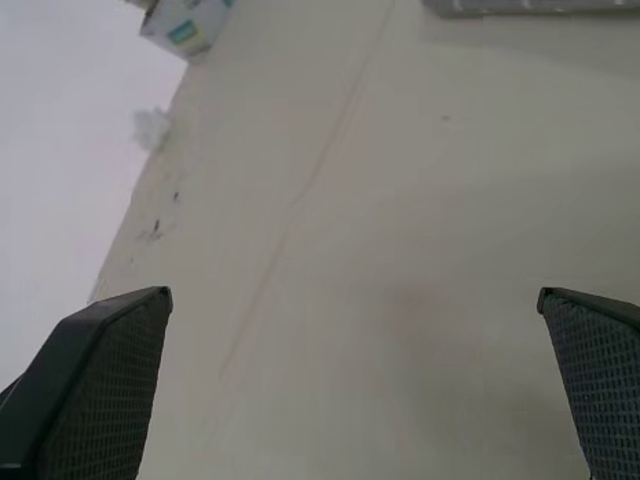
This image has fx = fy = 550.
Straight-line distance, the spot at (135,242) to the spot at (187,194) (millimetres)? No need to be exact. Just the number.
123
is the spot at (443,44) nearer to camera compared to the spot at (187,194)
yep
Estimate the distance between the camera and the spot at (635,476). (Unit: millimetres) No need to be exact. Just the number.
74
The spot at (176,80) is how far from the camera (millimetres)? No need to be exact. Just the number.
628
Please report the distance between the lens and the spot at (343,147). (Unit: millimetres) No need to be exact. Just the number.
242
